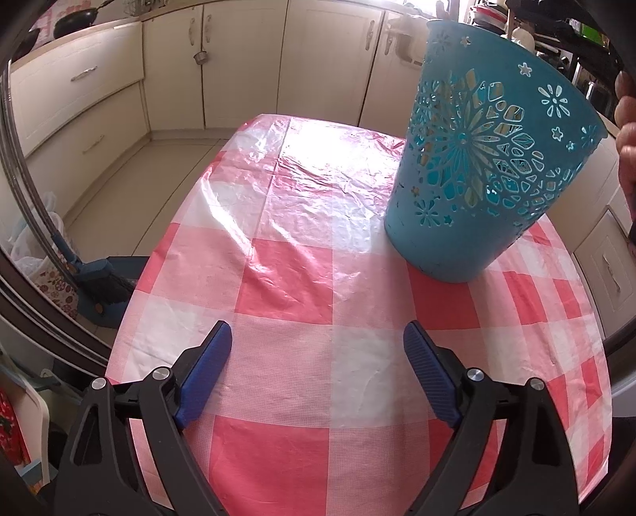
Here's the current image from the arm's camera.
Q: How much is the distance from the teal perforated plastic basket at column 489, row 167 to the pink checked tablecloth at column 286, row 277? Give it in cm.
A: My estimate is 12.9 centimeters.
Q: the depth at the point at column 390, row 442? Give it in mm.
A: The point at column 390, row 442 sits about 93 millimeters away.
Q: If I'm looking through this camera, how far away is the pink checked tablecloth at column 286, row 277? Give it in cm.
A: The camera is 14.8 centimeters from the pink checked tablecloth at column 286, row 277.
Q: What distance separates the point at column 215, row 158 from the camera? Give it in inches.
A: Somewhere near 8.5 inches.
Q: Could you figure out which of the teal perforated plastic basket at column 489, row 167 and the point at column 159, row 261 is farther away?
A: It would be the point at column 159, row 261.
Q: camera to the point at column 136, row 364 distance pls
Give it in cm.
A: Around 9.5 centimeters.
